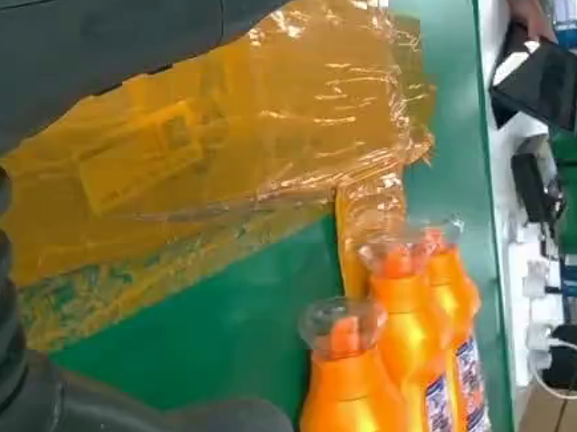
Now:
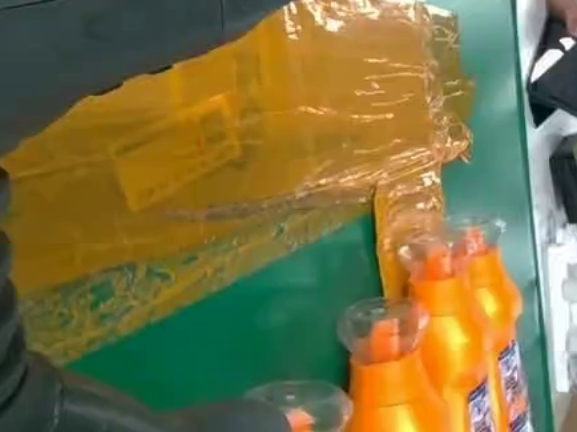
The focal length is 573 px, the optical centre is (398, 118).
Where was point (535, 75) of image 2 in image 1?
[497, 78]
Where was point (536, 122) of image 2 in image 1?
[498, 124]
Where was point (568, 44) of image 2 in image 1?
[533, 47]
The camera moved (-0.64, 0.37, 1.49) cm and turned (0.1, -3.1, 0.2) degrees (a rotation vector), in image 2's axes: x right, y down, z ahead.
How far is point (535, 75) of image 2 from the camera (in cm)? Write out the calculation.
In image 1: (497, 78)
Lens distortion: small
Corrected for the turn = (497, 78) rotated by (-0.1, 3.1, -0.2) degrees = (529, 78)
Parallax in x = 529 − 535 = -6 px, too small to triangulate
Depth by eye ≈ 89.1 cm
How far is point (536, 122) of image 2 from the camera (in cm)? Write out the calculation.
In image 1: (498, 124)
Lens distortion: small
Corrected for the turn = (498, 124) rotated by (-0.1, 3.1, -0.2) degrees = (530, 125)
Parallax in x = 530 − 536 = -6 px, too small to triangulate
Depth by eye ≈ 92.5 cm
